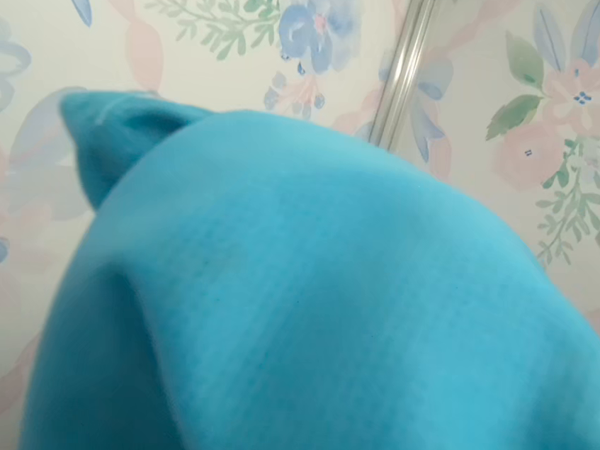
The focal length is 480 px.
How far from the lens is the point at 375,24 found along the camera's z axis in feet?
2.273

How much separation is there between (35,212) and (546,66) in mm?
625

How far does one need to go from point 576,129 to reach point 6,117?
0.627 meters

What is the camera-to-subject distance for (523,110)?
2.045 feet

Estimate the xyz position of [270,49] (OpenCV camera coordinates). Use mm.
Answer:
(-34, -206, 582)

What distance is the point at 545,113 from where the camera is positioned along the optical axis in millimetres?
603

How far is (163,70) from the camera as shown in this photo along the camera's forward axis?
0.502 metres

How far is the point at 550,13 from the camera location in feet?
1.979

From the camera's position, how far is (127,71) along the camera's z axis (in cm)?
47.7

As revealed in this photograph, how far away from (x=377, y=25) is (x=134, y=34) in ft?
1.232

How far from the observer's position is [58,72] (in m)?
0.439

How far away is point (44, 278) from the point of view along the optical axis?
0.492m

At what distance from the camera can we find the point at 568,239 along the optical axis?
577 mm

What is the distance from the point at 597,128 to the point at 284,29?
1.362 feet

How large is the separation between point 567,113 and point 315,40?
0.348m

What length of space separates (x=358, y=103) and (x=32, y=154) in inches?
17.32

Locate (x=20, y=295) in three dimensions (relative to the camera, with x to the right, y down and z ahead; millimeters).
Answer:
(-256, 58, 482)

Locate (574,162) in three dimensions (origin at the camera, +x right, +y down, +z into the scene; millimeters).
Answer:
(356, -76, 577)
